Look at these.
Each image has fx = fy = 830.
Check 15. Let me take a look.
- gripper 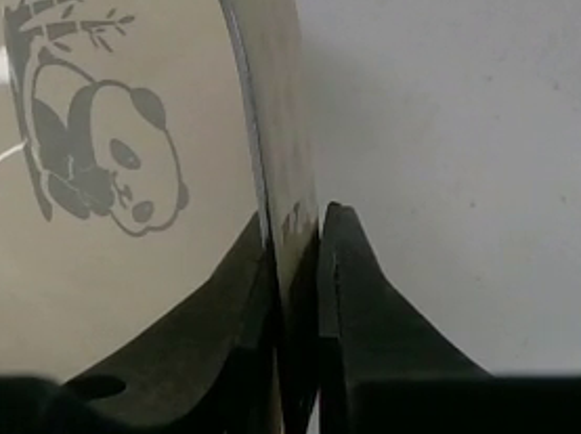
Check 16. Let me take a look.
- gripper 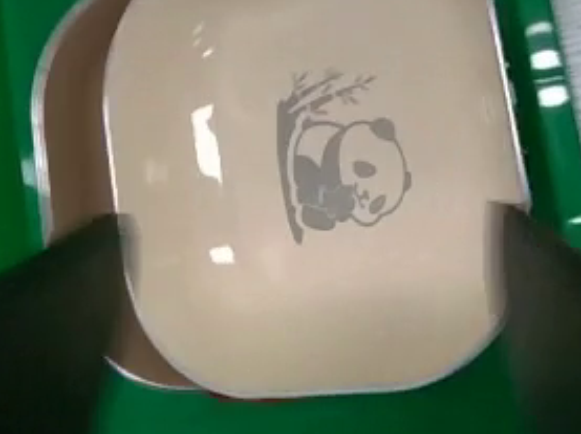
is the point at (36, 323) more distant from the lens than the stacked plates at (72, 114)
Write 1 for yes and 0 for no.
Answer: 0
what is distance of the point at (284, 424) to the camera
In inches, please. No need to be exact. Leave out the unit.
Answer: 13
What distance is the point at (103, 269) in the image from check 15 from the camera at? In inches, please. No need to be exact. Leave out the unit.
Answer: 8
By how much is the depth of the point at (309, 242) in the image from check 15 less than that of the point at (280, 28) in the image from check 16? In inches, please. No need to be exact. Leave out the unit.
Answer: 5
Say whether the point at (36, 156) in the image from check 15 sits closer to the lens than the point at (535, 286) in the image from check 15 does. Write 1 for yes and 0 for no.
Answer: 1
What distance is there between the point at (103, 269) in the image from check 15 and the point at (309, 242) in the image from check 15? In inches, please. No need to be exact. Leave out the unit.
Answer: 3
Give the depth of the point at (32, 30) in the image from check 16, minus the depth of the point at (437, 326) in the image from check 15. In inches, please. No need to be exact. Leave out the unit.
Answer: 3
